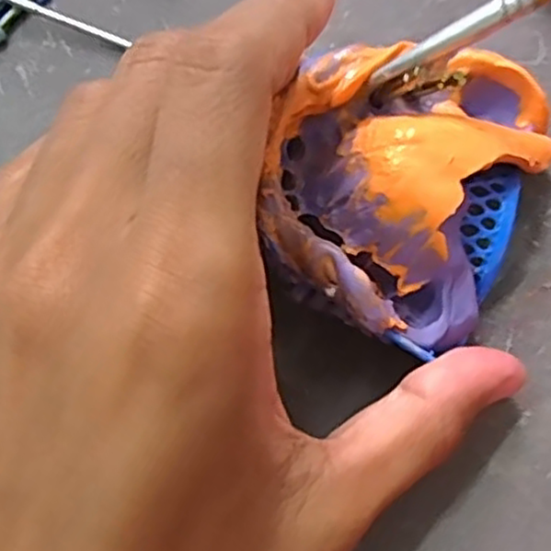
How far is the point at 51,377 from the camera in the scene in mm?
112

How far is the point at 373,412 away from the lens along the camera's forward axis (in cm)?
14.9

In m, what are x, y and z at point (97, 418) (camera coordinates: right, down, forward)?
(-0.028, 0.022, 0.109)

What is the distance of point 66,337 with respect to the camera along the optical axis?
0.111m

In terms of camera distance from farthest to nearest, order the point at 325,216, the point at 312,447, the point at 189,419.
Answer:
1. the point at 325,216
2. the point at 312,447
3. the point at 189,419

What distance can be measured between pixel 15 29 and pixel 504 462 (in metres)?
0.170

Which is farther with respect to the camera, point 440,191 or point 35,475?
point 440,191

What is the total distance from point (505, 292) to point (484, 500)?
2.00 inches

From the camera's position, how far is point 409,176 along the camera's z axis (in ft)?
0.501

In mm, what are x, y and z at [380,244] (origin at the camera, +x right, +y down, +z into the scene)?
(23, -7, 157)

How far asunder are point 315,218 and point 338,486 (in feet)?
0.199

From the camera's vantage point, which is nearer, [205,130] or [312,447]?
[205,130]

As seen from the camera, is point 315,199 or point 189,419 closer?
point 189,419

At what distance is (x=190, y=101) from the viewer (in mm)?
114

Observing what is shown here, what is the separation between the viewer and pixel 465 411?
148mm

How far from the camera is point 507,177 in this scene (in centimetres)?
16.8

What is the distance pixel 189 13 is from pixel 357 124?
0.211ft

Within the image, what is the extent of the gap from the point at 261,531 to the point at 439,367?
0.176 ft

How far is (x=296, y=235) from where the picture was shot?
153 mm

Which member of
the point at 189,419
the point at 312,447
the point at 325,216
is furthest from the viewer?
the point at 325,216

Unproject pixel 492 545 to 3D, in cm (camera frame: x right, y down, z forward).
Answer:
(5.0, 6.2, 15.8)

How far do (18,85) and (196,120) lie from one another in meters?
0.100

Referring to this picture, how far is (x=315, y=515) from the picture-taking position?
0.431 feet
